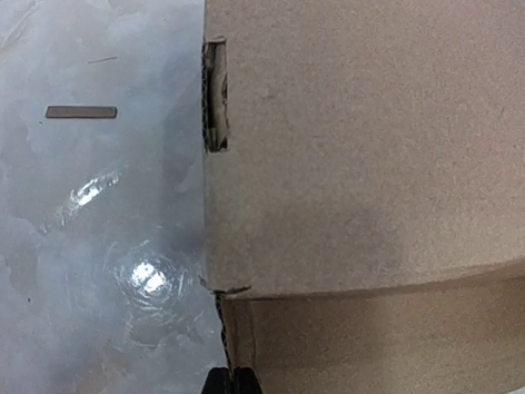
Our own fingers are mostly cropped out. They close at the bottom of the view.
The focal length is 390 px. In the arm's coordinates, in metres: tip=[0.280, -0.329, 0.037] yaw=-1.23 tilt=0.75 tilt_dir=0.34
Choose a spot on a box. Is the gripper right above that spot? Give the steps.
Box: at (393, 119)
Going straight down, the gripper lands at: (229, 366)
Error right in the picture: about 0.038 m
Error up in the picture: about 0.060 m
Picture right, in the arm's axes = (cos(yaw), sin(yaw)) = (cos(-1.23), sin(-1.23)) = (0.334, -0.942)
Picture up, in the arm's axes = (-sin(yaw), cos(yaw)) = (0.942, 0.334)
Move = error right * picture right + error up * picture up = 0.038 * (0.334, -0.942) + 0.060 * (0.942, 0.334) = (0.069, -0.016) m
New position = tip + move = (0.280, -0.329) + (0.069, -0.016) = (0.349, -0.345) m
Distance to move = sqrt(0.069^2 + (-0.016)^2) = 0.071 m
Lined up (within 0.02 m)? 0.071 >= 0.02, so no
